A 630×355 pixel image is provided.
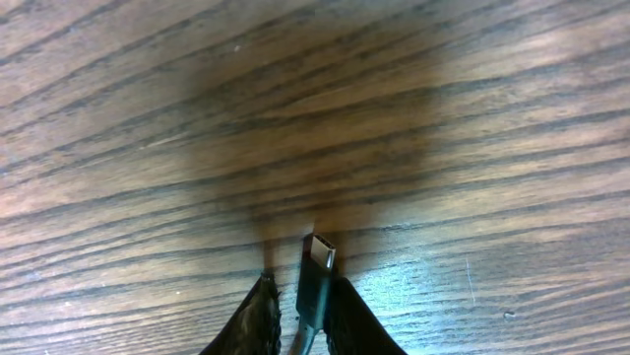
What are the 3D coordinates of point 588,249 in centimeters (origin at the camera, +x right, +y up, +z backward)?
(7.7, -2.1, -8.8)

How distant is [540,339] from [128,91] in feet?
0.467

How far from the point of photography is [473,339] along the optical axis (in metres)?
0.103

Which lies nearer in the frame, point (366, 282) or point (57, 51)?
point (57, 51)

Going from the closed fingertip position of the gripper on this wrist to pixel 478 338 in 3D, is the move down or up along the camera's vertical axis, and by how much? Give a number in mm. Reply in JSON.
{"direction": "down", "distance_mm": 18}

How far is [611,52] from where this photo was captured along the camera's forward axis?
7.0cm

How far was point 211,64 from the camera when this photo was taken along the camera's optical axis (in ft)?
0.250

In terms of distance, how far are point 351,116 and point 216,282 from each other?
67 millimetres

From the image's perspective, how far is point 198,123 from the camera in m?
0.082

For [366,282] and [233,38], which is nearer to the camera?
[233,38]

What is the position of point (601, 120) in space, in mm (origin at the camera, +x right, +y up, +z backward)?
(69, 13, -75)

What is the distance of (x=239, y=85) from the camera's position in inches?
3.05

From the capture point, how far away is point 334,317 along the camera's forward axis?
0.302 ft

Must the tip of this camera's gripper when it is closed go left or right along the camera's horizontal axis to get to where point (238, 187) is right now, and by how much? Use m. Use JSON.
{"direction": "left", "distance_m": 0.020}

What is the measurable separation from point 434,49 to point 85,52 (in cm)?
8.3

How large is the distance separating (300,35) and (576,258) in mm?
97

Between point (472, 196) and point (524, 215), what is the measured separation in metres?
0.016

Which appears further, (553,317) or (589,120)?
(553,317)

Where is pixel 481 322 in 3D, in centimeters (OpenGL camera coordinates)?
(5.4, -4.7, -10.1)

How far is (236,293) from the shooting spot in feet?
0.335

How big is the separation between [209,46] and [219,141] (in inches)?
0.90

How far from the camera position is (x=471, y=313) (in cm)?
9.9

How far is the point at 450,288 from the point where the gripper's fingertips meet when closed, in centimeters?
4.2

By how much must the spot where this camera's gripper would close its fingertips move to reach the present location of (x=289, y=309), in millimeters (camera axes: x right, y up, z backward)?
(-7, -8, -8)

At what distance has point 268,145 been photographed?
3.26 inches
